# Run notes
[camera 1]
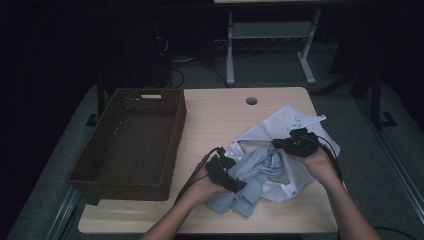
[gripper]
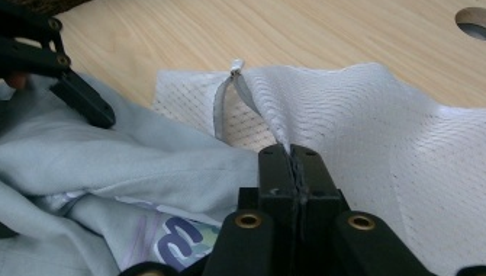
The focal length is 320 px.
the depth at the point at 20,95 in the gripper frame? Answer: 212 mm, roughly.
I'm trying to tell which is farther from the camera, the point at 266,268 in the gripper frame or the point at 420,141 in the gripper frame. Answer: The more distant is the point at 420,141 in the gripper frame.
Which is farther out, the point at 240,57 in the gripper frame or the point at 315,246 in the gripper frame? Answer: The point at 240,57 in the gripper frame is further away.
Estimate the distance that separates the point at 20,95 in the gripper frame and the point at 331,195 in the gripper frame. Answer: Best guess: 219 mm.
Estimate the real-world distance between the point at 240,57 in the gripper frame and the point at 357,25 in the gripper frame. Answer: My estimate is 118 mm.
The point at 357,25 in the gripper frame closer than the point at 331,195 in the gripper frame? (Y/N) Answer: N.
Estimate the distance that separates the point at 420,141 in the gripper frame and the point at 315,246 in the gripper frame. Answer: Straight line: 181 mm.
